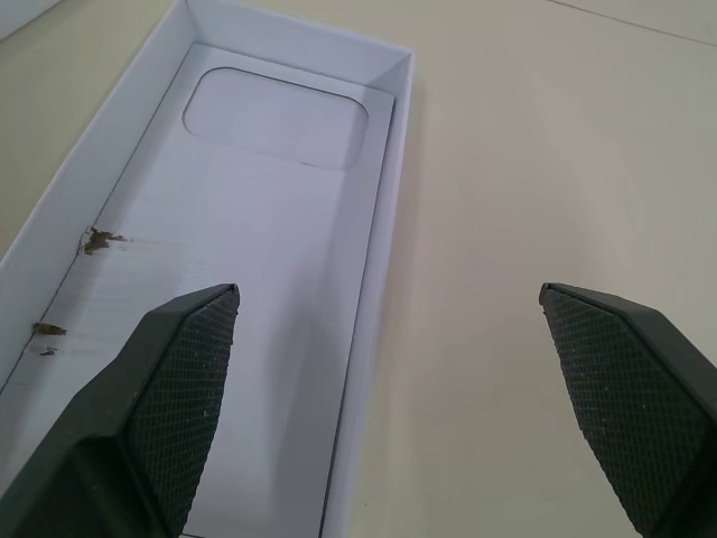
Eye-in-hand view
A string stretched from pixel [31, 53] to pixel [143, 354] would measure 19.1 cm.
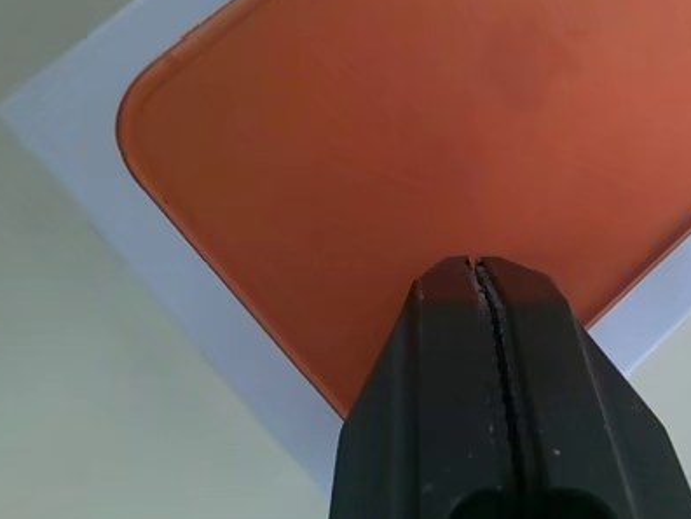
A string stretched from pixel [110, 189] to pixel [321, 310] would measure 3.7 cm.
